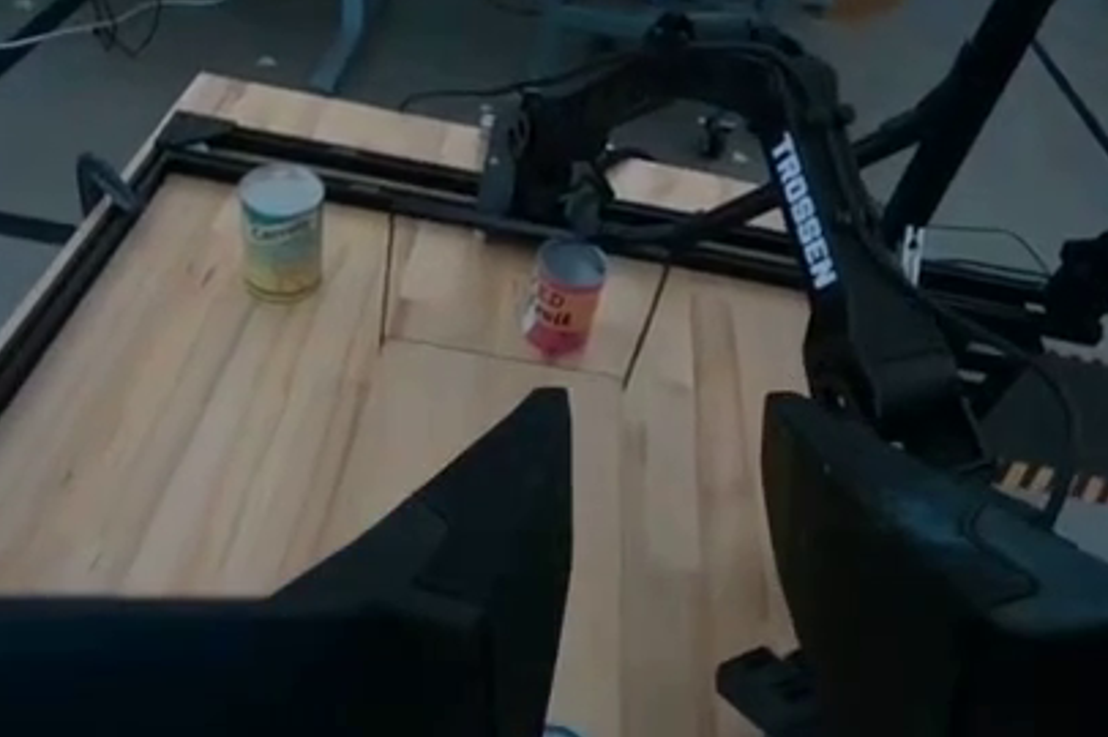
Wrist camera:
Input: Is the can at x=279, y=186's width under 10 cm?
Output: Yes.
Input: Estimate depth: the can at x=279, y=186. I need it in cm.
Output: 73.7 cm from the camera.
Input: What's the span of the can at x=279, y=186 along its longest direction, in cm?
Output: It comes to about 11.6 cm.
